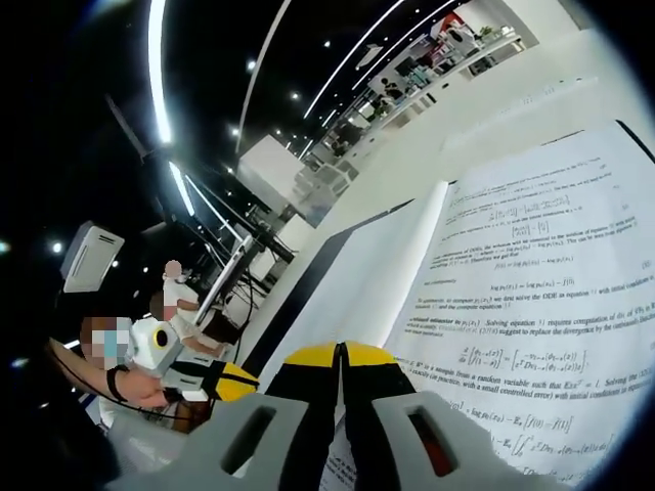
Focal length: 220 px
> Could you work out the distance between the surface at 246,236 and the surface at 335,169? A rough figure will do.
Close to 277 cm.
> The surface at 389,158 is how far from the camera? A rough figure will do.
It's about 55 cm away.
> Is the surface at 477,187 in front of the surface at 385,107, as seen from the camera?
Yes.
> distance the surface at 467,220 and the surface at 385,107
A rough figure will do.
roughly 526 cm
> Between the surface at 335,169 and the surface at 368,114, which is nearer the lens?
Closer: the surface at 335,169
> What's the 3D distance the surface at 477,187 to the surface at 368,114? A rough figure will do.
Looks like 529 cm.
